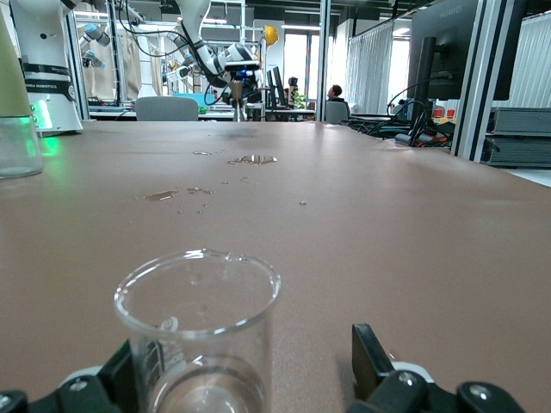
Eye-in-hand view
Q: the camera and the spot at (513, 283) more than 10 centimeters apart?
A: yes
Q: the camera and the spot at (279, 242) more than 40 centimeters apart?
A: no
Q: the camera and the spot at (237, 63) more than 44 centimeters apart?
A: yes
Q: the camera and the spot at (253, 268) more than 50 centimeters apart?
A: no
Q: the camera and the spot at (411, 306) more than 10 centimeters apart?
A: yes
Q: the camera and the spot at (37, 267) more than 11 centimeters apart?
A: yes
